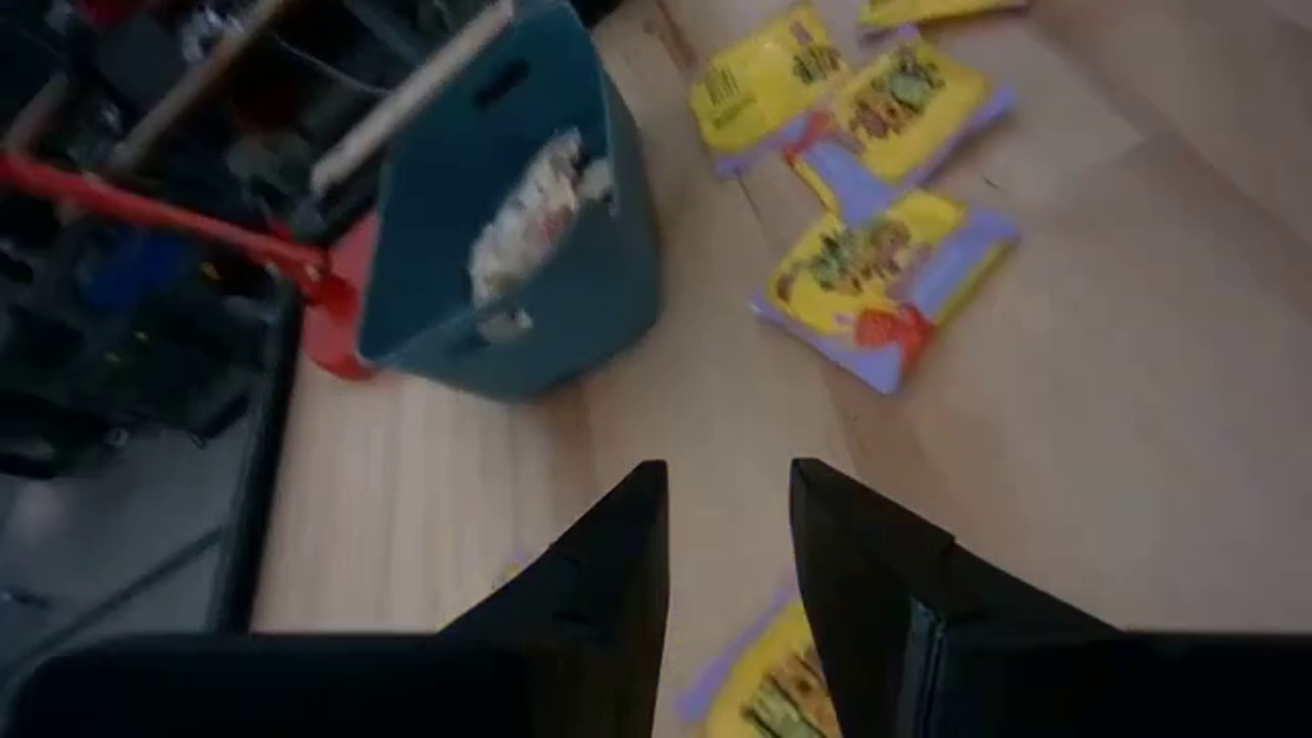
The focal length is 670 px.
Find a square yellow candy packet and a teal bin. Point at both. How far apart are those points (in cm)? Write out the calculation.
Square yellow candy packet: at (872, 283), depth: about 25.1 cm
Teal bin: at (529, 91), depth: about 40.0 cm
Gap across the image: about 21.0 cm
Depth gap = 40.0 - 25.1 = 14.9 cm
Total distance = sqrt(gap across the image^2 + depth gap^2) = sqrt(21.0^2 + 14.9^2) = 25.7 cm
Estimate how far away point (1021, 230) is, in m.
0.236
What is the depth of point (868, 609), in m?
0.074
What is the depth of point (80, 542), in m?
3.036
